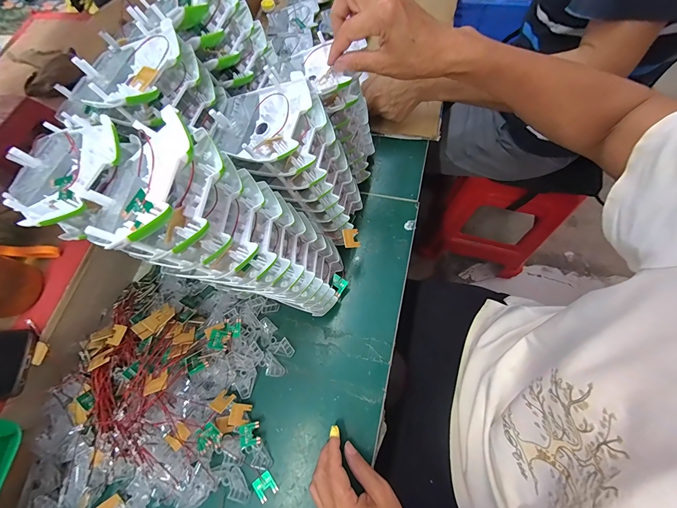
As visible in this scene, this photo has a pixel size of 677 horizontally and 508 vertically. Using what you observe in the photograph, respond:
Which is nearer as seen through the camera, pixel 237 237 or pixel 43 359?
pixel 237 237

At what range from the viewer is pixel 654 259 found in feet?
0.773

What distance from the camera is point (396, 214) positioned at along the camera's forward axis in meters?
0.482

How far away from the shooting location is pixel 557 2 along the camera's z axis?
47.9cm

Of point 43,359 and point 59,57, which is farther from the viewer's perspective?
point 59,57

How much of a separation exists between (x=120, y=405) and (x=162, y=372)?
0.053m

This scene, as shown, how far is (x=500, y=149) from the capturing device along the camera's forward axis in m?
0.660

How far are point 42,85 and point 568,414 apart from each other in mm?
881

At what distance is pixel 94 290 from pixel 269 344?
278mm

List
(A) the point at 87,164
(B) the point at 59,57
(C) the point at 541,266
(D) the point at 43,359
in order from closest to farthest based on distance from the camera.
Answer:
(A) the point at 87,164 → (D) the point at 43,359 → (B) the point at 59,57 → (C) the point at 541,266

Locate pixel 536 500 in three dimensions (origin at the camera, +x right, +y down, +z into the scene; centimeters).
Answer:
(22.0, 27.4, 33.2)

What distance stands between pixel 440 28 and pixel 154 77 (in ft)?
0.894

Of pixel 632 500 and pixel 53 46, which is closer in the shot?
pixel 632 500

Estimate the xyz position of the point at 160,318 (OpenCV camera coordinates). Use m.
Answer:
(-0.250, 0.090, 0.416)

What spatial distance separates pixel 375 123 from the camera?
1.751ft

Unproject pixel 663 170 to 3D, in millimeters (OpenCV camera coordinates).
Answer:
(267, -69, 245)

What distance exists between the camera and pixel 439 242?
115.8cm

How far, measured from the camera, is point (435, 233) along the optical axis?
115.8 cm

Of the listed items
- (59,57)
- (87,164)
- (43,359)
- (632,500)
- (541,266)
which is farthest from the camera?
(541,266)

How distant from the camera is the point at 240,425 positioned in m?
0.378

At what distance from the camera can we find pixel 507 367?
0.389 m

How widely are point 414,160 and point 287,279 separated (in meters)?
0.335

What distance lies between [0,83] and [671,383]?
1005 millimetres
